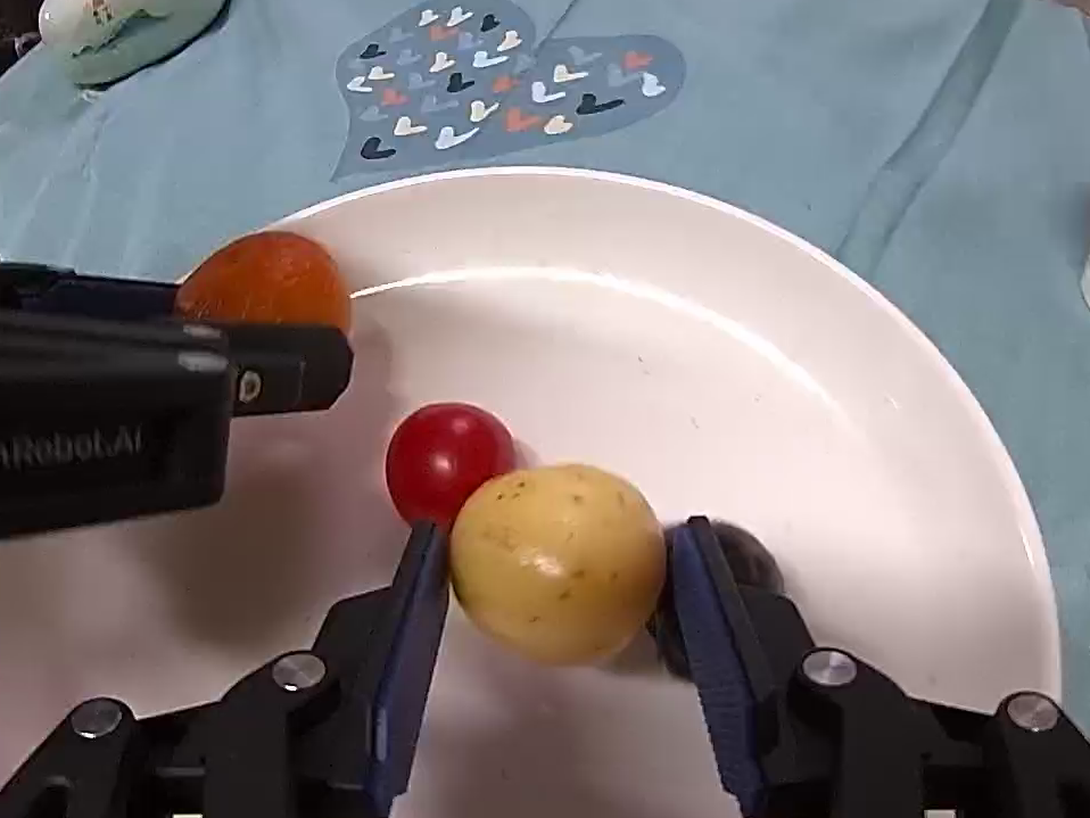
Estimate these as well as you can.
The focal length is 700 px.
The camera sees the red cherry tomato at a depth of 0.15 meters.
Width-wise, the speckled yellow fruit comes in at 0.03 meters.
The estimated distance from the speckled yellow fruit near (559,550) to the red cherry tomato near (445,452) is 0.05 meters.
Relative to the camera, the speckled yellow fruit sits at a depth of 0.10 meters.
